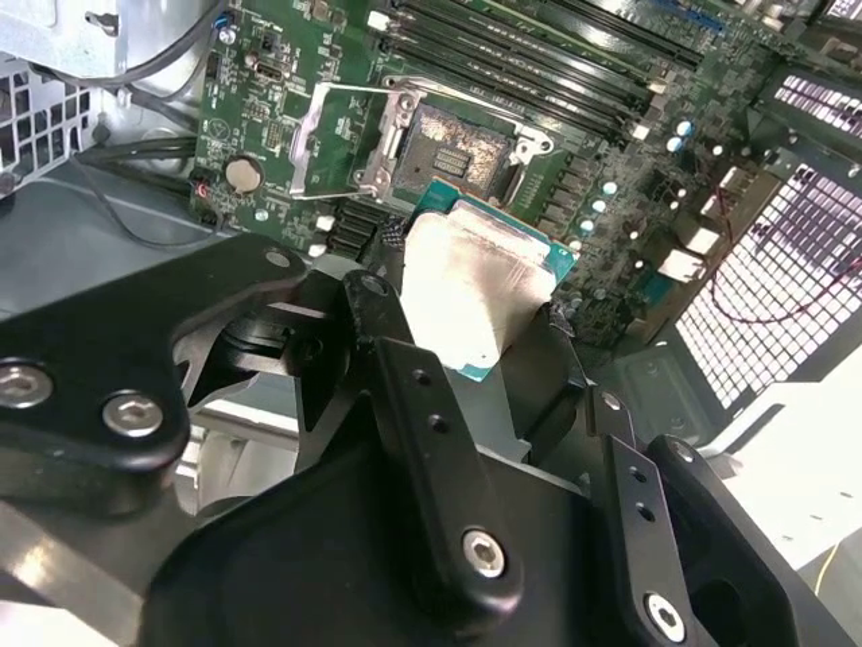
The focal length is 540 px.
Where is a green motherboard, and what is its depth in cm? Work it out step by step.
Location: (594, 120)
Edge pixels: (228, 33), (711, 189)
Apparent span = √((711 − 228)² + (189 − 33)²) = 508 px
Actual span ≈ 28.1 cm
Distance = focal length × actual span ÷ apparent span = 540 × 28.1 ÷ 508 = 29.9 cm
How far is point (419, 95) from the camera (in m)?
0.289
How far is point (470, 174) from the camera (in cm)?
31.5
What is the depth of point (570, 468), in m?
0.100
